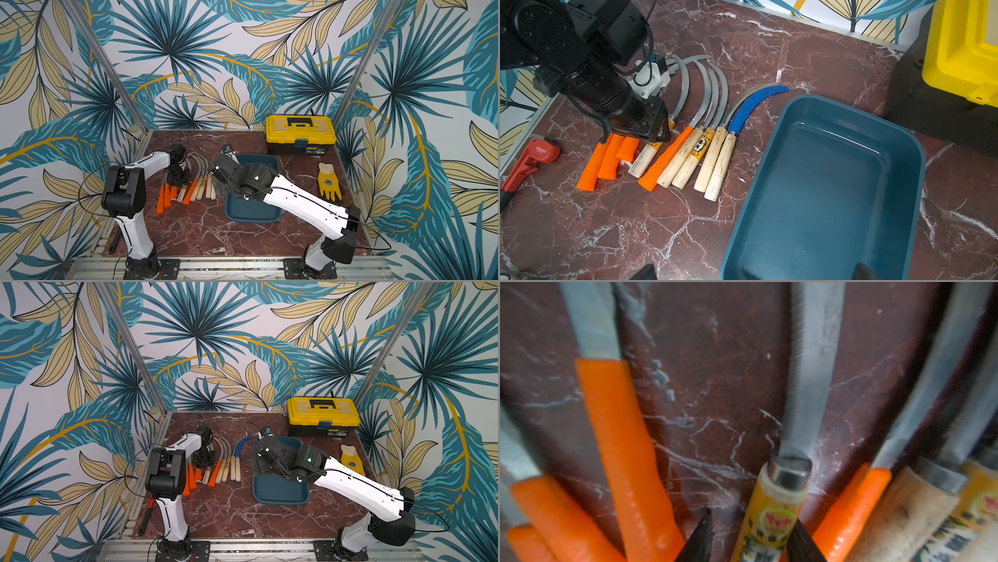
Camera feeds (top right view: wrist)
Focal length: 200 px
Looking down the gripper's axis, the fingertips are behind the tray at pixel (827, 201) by 24.0cm.
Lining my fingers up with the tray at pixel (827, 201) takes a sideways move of 13.8cm to the right.
